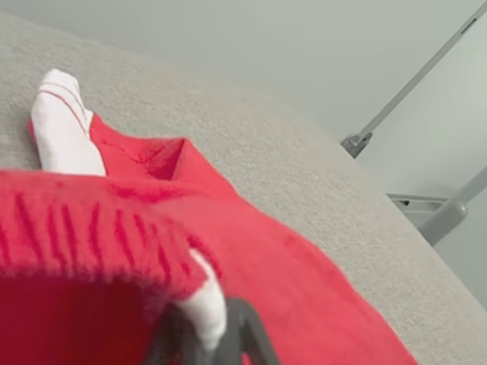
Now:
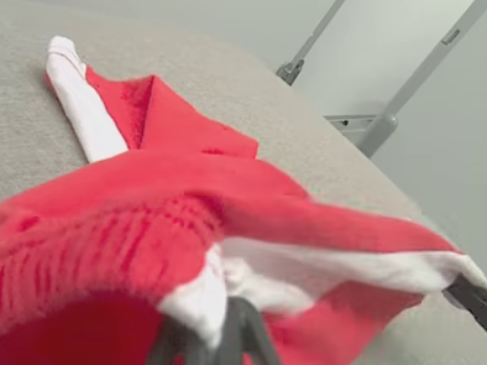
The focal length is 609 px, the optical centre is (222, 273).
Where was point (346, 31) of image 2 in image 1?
[424, 107]
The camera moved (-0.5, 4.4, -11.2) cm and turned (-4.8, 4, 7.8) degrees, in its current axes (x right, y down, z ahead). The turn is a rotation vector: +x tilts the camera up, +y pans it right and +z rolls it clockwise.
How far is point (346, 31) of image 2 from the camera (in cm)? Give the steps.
In image 1: (424, 107)
Lens distortion: small
Without the rotation = (424, 107) rotated by (4.8, -4, -7.8) degrees = (355, 31)
Disparity in x = 355 - 346 = 9 px, too small to triangulate
Depth ≈ 128.6 cm
